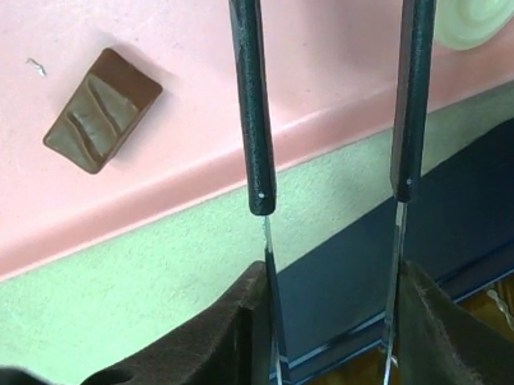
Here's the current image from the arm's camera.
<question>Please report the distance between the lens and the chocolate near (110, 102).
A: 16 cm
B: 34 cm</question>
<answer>A</answer>
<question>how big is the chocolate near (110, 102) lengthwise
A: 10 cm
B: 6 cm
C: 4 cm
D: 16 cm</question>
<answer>C</answer>
